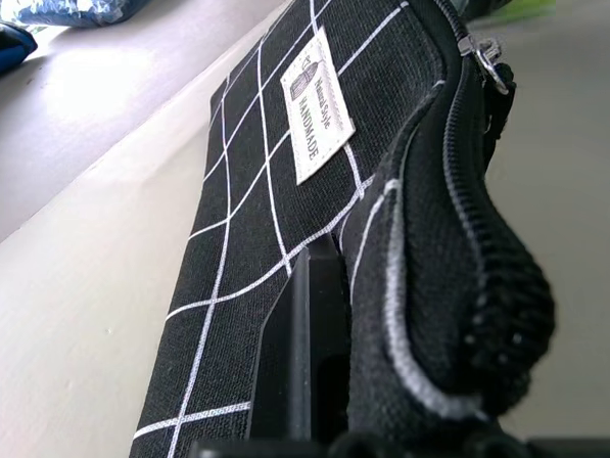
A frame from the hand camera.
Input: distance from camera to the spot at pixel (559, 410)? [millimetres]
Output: 86
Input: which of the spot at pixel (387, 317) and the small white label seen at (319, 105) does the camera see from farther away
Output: small white label seen at (319, 105)
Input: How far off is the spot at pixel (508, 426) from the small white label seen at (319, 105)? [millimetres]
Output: 107
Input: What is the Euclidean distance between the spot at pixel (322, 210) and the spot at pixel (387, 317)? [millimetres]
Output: 61
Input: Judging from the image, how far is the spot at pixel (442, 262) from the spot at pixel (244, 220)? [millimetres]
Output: 102
